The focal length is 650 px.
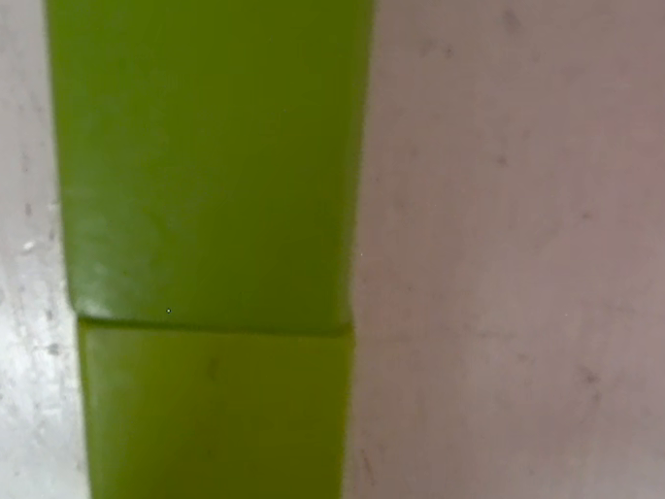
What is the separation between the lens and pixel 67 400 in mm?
103

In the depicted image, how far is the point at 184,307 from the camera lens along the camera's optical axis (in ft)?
0.22

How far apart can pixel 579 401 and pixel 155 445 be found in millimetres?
66

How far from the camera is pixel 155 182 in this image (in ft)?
0.20

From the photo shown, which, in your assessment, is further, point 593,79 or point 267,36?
point 593,79

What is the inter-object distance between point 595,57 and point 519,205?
0.02 meters

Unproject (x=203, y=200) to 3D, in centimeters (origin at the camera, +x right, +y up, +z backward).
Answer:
(-1.3, 0.4, -6.3)

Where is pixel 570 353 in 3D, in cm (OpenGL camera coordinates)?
(3.4, -1.4, -10.3)

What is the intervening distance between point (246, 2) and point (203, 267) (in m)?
0.02

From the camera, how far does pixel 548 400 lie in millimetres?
106

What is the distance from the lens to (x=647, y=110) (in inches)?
3.57

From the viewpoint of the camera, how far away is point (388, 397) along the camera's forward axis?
4.12 inches

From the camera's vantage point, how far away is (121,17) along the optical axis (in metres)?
0.06

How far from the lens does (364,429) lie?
0.11 metres

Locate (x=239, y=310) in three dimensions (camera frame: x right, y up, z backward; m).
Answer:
(-0.010, -0.006, -0.067)

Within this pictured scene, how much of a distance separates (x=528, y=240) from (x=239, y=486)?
0.167ft

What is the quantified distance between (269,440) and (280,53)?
0.04 meters

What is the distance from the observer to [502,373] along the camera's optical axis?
0.10 m

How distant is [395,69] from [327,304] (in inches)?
1.35
